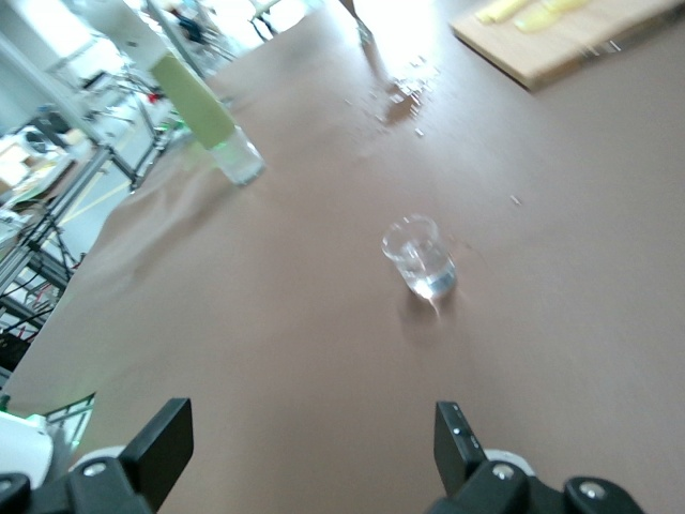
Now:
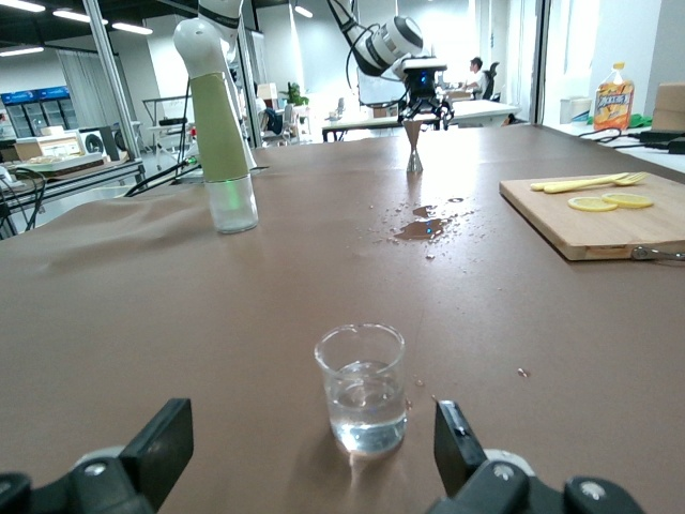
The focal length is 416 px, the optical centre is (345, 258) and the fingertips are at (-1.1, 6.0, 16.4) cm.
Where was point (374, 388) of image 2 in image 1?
[426, 256]
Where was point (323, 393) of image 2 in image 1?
[397, 272]
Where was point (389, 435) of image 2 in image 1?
[446, 277]
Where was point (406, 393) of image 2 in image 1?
[447, 249]
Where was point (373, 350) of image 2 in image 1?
[416, 234]
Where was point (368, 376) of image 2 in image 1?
[420, 250]
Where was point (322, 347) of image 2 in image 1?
[385, 246]
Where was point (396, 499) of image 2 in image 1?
[466, 310]
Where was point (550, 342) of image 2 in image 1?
[530, 169]
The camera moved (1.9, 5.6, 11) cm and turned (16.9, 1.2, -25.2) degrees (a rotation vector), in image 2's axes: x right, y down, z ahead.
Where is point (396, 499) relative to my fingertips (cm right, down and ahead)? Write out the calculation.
Same point in image 1: (466, 310)
Lens distortion: small
Corrected for the turn = (466, 310) rotated by (-16.9, -1.2, 25.2) degrees = (404, 490)
Parallax in y = 490 − 499 = -9 px, too small to triangulate
Depth by eye ≈ 20.4 cm
Right of the camera = (x − centre x) × depth / focal length = (396 − 345) × 20.4 / 416 = 2.5 cm
Down from the camera = (y − centre y) × depth / focal length = (499 − 258) × 20.4 / 416 = 11.8 cm
From the fingertips = (right, down, depth) − fingertips = (2.5, 11.8, 20.4) − (-1.1, 6.0, 16.4) = (3.6, 5.8, 4.0) cm
Between the fingers? no
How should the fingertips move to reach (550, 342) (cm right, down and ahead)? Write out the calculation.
Same point in image 1: (530, 169)
Lens distortion: small
Corrected for the turn = (530, 169) rotated by (-16.9, -1.2, 25.2) degrees = (515, 375)
Parallax in x = 515 − 550 = -35 px
Pixels from centre = 515 − 345 = 170 px
Depth = (focal length × move right − pixels from centre × move ahead) / parallax = (416 × 1.9 − 170 × 11) / (-35) = (790.4 − 1870) / (-35) = -1079.6 / (-35) = 30.8 cm
Right of the camera ≈ 15.4 cm
Down from the camera ≈ 6.2 cm
From the fingertips = (right, down, depth) − fingertips = (15.4, 6.2, 30.8) − (-1.1, 6.0, 16.4) = (16.5, 0.2, 14.4) cm
Between the fingers? no
